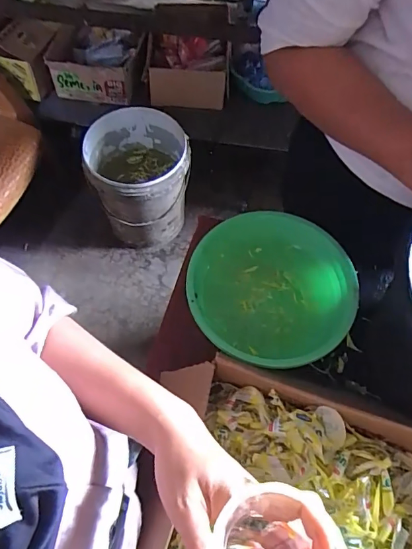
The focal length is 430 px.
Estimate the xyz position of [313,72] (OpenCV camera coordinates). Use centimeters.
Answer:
(12.2, -23.0, 48.9)

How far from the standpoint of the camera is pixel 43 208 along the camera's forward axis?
5.201ft

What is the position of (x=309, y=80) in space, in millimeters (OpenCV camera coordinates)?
(119, -223, 494)

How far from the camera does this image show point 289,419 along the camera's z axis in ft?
1.660

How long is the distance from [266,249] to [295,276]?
61 millimetres

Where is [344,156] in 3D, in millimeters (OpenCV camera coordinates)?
(174, -149, 542)

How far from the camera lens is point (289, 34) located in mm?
477

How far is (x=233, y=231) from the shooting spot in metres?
0.660

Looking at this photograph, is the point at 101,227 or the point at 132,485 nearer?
the point at 132,485

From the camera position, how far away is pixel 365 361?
62.2cm

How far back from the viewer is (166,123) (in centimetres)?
127.9

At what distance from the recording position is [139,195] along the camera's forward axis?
1.176m

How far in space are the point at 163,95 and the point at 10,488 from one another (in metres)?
1.328

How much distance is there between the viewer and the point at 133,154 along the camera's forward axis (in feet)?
4.613

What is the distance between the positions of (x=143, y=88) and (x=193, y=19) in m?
0.243

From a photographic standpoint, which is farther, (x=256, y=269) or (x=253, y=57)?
(x=253, y=57)

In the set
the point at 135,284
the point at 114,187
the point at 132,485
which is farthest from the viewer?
the point at 135,284

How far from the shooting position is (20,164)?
1.249m

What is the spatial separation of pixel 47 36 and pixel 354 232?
3.774 feet

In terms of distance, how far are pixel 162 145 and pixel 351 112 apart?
961 millimetres

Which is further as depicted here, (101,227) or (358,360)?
(101,227)

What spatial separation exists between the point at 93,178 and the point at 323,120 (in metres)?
0.808

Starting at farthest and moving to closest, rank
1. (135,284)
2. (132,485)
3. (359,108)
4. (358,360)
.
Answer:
(135,284)
(358,360)
(359,108)
(132,485)
